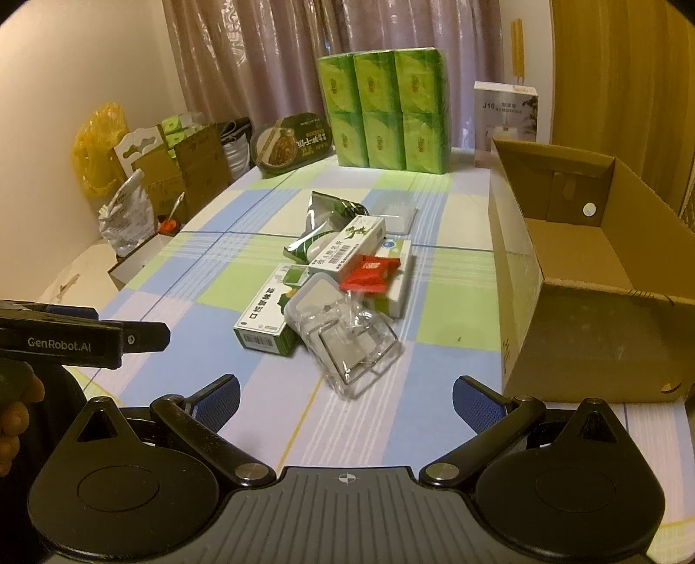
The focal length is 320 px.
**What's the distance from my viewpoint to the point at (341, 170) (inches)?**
approximately 23.1 inches

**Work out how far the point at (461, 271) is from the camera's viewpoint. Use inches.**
approximately 13.6 inches

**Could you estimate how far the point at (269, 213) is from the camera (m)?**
approximately 0.496 meters

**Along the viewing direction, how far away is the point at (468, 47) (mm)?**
approximately 579 millimeters

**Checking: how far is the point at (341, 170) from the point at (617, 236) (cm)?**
approximately 48.6 centimeters

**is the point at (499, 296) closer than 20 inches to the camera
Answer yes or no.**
yes

